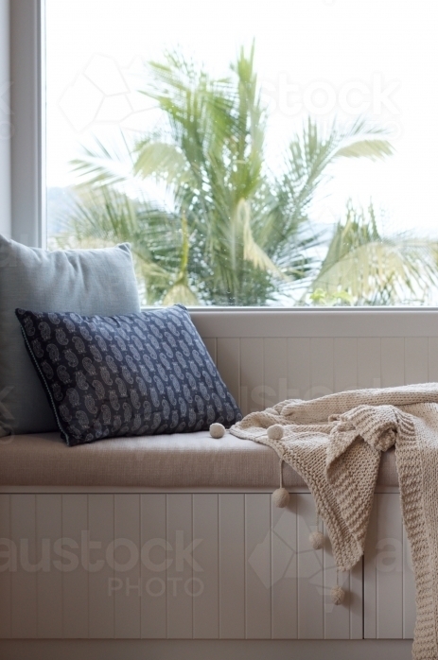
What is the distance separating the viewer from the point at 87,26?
286cm

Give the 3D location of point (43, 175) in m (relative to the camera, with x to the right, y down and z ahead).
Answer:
(-0.53, -0.47, 2.83)

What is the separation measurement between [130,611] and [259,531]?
36 cm

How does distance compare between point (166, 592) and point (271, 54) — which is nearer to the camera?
point (166, 592)

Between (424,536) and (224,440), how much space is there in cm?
52

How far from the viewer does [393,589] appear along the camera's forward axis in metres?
2.17

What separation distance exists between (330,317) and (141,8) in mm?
1107

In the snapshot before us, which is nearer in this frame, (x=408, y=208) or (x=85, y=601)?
(x=85, y=601)

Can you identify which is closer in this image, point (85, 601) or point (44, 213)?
point (85, 601)

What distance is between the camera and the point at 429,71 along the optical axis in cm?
286

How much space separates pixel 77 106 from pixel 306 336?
3.26 ft

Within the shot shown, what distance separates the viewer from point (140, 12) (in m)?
2.86

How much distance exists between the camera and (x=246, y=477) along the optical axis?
218 cm

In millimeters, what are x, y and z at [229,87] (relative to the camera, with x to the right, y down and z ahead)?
(32, -744, 2869)

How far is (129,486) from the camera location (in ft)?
7.23

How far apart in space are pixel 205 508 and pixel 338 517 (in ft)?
1.01

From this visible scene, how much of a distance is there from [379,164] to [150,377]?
3.42ft

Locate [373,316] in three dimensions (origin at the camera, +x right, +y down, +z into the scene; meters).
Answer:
(0.46, -0.04, 2.82)

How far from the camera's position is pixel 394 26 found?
2858 millimetres

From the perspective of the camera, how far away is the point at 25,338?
2.35m

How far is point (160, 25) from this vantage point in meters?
2.86
